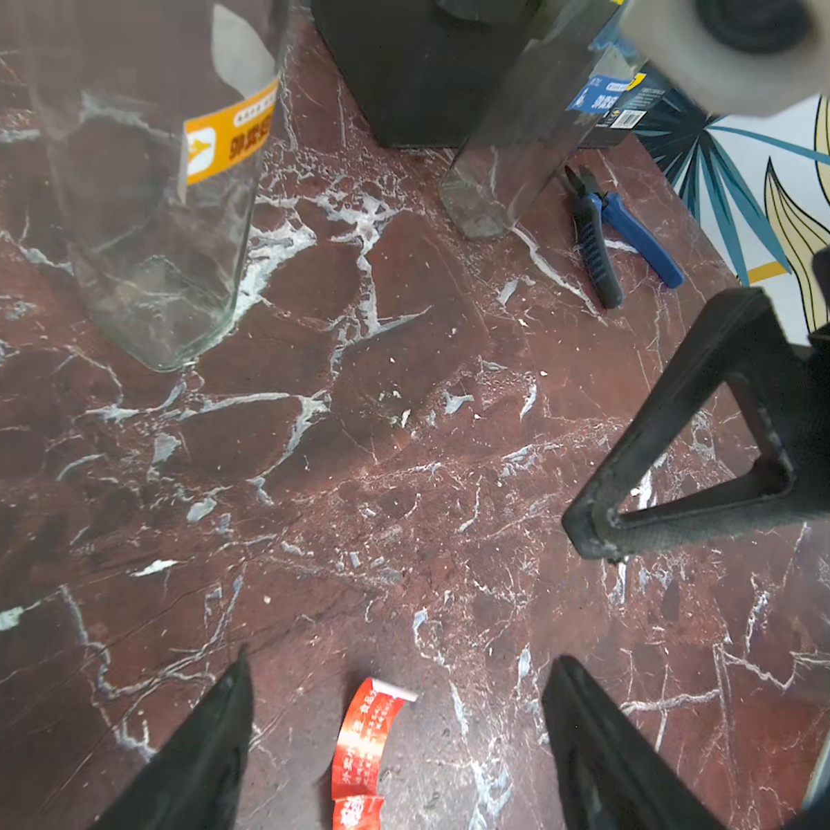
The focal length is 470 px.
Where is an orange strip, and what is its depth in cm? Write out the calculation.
Pixel: (227, 141)
Opposite edges: (221, 110), (244, 159)
Size in the image = √((244 − 221)² + (159 − 110)²) = 54 px
Physical size ≈ 1.5 cm
Depth = focal length × physical size / size in the image = 470 × 1.5 / 54 = 13.1 cm
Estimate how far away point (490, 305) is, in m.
0.34
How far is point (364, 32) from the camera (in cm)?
32.9
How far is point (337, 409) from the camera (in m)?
0.26
